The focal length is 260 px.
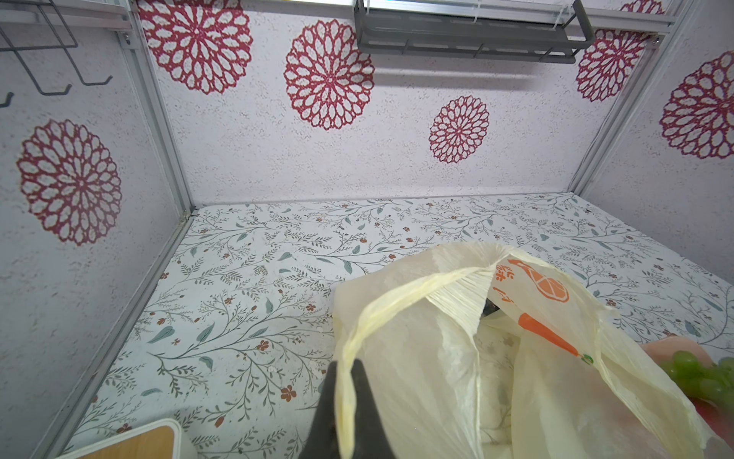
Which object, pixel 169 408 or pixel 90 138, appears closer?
pixel 169 408

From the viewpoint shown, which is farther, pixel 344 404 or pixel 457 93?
pixel 457 93

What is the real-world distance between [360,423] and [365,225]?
53.8 centimetres

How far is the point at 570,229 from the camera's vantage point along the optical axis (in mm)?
609

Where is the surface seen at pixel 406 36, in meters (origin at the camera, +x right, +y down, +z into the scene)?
(0.108, -0.335, 0.481)

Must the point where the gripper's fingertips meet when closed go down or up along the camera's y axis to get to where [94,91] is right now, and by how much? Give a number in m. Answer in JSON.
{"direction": "up", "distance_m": 0.252}

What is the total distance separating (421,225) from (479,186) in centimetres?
32.0

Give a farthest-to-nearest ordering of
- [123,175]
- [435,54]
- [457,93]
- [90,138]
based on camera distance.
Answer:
[457,93] → [435,54] → [123,175] → [90,138]

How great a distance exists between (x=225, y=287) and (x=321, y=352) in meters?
0.204

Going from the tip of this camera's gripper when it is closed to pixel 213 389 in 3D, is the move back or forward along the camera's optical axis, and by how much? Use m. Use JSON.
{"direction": "forward", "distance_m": 0.220}

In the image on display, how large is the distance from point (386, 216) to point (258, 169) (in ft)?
1.131

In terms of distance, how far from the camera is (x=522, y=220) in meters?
0.635

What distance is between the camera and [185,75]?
1.731 ft

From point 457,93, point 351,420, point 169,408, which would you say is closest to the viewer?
point 351,420

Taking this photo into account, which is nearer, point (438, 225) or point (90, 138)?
point (90, 138)

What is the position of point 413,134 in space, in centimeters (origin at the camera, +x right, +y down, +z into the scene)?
(16.8, -22.8, 67.7)

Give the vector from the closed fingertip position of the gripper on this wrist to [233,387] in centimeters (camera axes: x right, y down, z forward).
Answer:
(-14.3, 13.6, 22.2)

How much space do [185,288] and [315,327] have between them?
0.233 m

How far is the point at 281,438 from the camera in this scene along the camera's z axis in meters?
0.279

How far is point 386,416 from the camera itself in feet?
0.544

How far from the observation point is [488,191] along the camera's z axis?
30.09 inches

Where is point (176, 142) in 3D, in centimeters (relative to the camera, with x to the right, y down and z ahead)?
(-39.9, -18.2, 59.3)

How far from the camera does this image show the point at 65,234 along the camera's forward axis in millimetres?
347

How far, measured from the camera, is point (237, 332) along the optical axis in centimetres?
37.6

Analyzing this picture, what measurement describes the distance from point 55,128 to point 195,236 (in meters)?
0.254

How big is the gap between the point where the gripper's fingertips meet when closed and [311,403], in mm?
262

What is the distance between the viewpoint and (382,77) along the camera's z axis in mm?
593
